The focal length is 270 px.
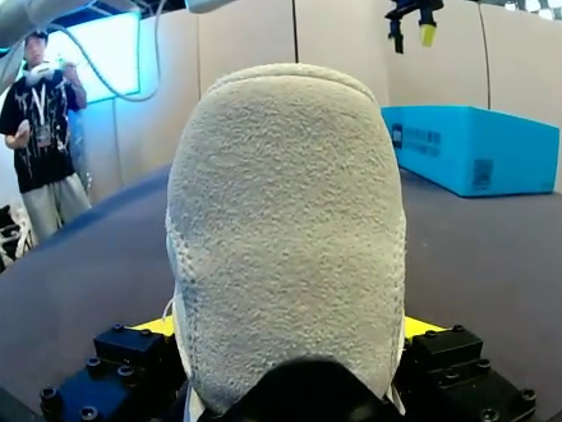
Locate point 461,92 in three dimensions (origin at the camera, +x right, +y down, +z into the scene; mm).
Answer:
(1256, -840, 1439)

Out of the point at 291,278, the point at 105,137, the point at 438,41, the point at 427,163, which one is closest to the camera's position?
the point at 291,278

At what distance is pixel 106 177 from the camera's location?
1730mm

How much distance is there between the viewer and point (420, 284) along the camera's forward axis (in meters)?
0.173

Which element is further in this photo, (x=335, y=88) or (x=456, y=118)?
(x=456, y=118)

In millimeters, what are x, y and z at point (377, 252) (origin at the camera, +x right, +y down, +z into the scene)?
(24, 10, 64)

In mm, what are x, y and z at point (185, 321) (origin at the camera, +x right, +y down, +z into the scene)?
(-26, 30, 65)

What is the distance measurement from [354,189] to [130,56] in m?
2.078

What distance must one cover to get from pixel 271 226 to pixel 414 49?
1.995 meters

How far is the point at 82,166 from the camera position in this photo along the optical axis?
1.722m

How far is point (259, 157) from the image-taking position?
0.206 feet

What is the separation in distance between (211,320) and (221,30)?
6.448ft

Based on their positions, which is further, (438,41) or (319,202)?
(438,41)

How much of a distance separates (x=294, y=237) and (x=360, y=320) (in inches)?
1.06

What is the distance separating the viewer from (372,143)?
65mm

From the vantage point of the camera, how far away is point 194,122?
0.067m

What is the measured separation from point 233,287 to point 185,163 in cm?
3.4

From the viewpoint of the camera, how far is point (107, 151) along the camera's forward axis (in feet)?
5.467

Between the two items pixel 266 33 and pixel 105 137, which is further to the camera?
pixel 105 137

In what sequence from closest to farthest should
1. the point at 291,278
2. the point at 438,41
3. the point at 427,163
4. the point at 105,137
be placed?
the point at 291,278
the point at 427,163
the point at 438,41
the point at 105,137

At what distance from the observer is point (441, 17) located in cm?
127.6

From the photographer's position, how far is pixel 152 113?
166.1 cm
